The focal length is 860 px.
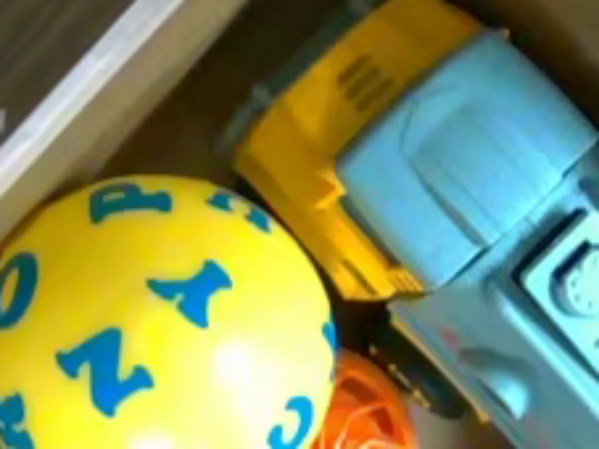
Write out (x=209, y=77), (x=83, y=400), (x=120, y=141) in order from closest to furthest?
1. (x=83, y=400)
2. (x=120, y=141)
3. (x=209, y=77)

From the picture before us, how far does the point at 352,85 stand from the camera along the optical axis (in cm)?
16.6

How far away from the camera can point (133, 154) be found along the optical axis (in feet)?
0.682

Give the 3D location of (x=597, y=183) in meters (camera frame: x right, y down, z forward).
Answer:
(0.051, -0.007, 0.151)

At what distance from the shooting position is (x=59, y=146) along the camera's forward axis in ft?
0.403

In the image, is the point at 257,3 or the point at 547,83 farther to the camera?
the point at 257,3

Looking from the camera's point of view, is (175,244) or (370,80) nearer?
(175,244)

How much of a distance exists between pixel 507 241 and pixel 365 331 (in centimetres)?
5.7

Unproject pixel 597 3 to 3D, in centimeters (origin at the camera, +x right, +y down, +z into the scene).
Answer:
(5.0, -3.6, 14.9)

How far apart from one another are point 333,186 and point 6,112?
0.092 metres

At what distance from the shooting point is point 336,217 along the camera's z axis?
0.165 metres

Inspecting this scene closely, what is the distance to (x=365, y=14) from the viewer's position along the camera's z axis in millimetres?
176

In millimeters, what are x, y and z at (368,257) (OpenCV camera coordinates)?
(13, 7, 166)

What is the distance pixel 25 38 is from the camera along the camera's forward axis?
0.207 m

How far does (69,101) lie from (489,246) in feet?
0.241

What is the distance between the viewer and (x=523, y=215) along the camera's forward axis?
5.76 inches

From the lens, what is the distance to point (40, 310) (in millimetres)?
134

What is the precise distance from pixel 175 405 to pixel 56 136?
0.045m

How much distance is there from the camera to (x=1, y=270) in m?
0.144

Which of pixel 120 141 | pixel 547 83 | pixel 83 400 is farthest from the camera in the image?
pixel 120 141

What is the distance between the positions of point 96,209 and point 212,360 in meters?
0.032

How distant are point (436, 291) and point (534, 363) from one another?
21 millimetres

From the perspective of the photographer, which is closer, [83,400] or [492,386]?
[83,400]
